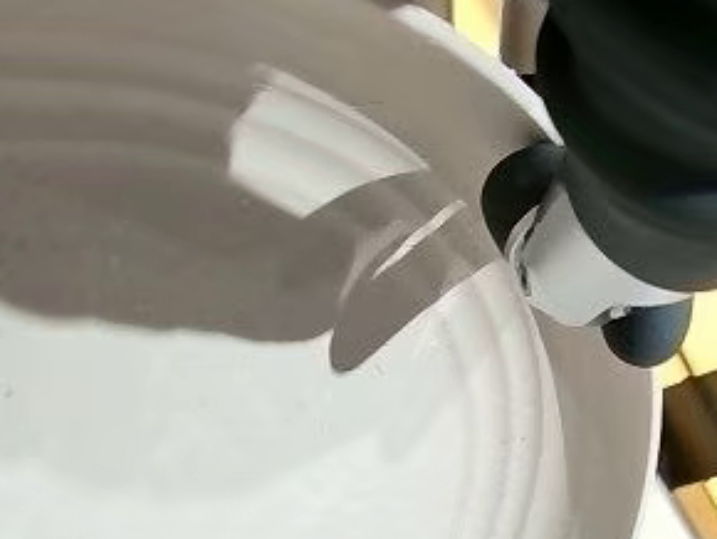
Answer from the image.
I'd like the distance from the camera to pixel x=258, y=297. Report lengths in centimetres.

16.6 centimetres

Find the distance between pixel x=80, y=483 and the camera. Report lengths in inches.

6.8 inches

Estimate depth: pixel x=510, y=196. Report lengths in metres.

0.115 metres

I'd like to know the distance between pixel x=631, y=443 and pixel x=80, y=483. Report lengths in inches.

4.7 inches

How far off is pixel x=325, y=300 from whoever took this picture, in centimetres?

16.6 centimetres

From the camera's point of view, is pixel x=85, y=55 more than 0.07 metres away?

yes

